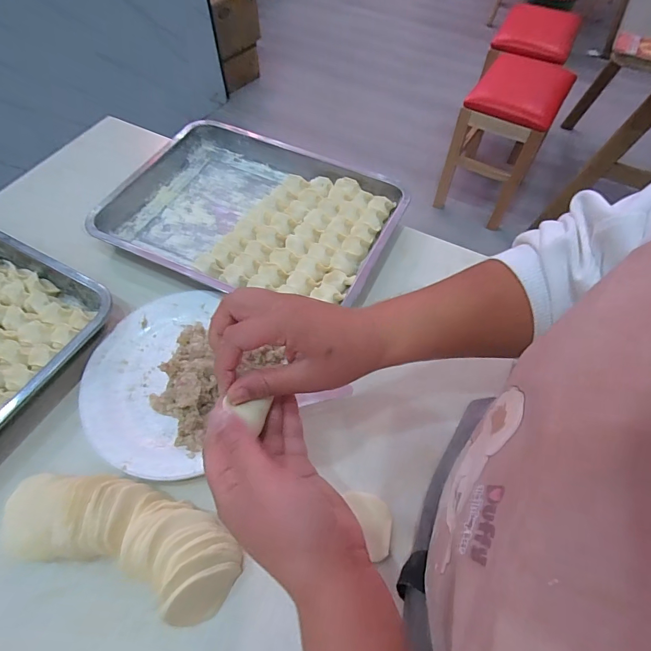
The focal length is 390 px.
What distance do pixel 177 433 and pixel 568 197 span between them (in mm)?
1330

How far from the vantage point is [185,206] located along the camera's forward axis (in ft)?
2.005

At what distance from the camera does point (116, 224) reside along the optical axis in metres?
0.573

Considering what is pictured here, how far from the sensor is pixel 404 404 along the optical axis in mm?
449

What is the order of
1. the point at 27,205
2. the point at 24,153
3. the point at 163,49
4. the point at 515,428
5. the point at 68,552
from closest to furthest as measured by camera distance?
the point at 515,428
the point at 68,552
the point at 27,205
the point at 24,153
the point at 163,49

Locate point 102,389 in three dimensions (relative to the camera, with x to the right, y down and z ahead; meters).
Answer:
(-0.252, 0.072, 0.441)

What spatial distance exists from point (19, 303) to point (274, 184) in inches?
15.48

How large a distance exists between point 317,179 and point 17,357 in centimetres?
45.8

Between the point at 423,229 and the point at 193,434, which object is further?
the point at 423,229

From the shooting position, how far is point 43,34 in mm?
1306

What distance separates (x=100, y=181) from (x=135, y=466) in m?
0.503

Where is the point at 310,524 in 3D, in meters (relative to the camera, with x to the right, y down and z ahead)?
(-0.008, 0.111, 0.219)

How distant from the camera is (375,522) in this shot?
1.247 feet

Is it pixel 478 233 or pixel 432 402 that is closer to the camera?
pixel 432 402

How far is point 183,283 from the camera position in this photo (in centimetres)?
53.1

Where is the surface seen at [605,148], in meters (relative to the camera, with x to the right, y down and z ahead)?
(0.790, -0.499, 1.103)

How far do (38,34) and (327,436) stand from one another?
1689 millimetres

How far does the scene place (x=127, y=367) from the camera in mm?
461

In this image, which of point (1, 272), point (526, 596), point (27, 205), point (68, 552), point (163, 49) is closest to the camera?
point (526, 596)

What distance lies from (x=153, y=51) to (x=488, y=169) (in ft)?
4.678

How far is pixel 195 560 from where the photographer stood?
329mm

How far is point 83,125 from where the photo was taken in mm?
1492

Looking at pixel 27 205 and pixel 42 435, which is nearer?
pixel 42 435
